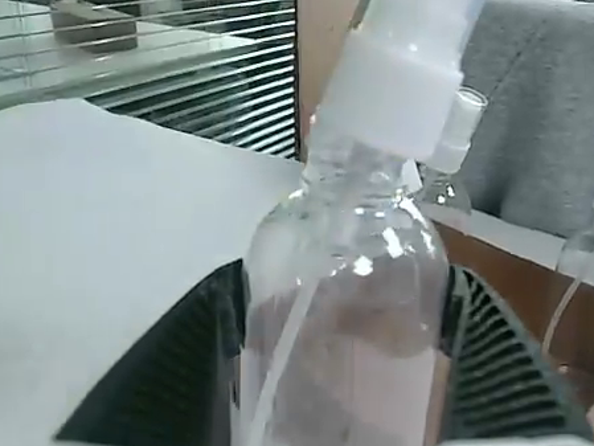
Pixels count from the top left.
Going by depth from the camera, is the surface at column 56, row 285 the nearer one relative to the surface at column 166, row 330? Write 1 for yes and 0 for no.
0
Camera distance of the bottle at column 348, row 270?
11.6 centimetres
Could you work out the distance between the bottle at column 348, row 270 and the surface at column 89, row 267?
32.8 centimetres
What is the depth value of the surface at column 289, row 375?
12.8 centimetres
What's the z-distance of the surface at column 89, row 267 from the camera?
40.9 centimetres
